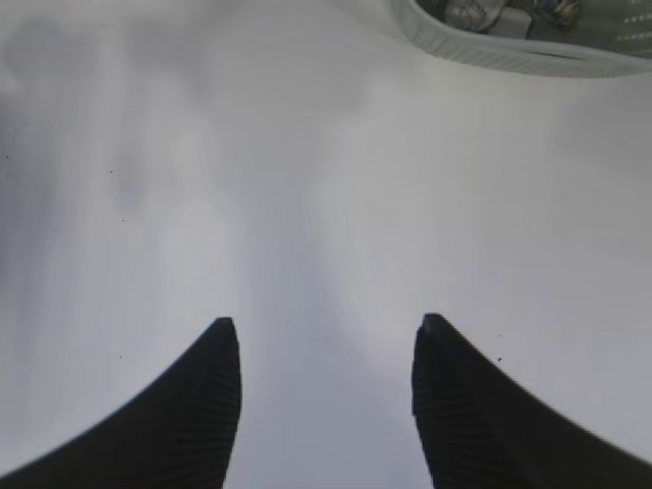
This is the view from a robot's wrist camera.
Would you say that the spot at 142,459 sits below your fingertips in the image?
yes
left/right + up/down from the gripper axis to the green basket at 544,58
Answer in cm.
right 9.7cm / up 4.9cm
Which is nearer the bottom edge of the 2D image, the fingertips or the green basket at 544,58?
the fingertips
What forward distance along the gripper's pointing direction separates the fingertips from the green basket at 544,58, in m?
0.122m
